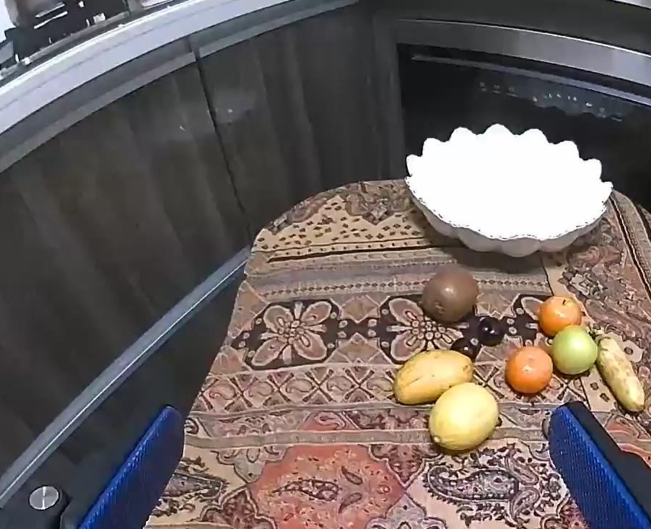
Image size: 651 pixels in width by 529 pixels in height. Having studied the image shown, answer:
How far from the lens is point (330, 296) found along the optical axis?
0.53 m

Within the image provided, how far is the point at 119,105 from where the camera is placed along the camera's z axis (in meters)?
0.47

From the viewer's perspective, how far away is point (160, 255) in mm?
589

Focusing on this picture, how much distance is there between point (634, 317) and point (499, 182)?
0.29 metres

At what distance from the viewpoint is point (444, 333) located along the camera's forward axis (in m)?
0.46

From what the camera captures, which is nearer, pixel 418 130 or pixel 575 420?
pixel 575 420

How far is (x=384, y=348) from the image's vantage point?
0.46m

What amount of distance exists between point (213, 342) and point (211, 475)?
1.179ft

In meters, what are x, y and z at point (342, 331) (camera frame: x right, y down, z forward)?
(0.018, 0.074, 0.487)

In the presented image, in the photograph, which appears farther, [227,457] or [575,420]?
[227,457]

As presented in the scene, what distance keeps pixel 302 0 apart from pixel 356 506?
684mm

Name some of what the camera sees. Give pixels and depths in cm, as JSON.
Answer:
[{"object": "round yellow lemon", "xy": [463, 416], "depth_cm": 33.4}, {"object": "white scalloped ceramic bowl", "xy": [507, 199], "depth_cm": 60.3}, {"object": "patterned woven cloth", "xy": [342, 517], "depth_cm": 32.8}]

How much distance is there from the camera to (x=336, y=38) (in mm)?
707

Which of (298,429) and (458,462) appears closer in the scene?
(458,462)

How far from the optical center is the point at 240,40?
562mm

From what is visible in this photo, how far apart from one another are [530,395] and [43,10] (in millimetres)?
865

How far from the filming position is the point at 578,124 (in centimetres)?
62.7

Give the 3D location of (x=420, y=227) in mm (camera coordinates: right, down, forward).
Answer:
(131, -51, 605)
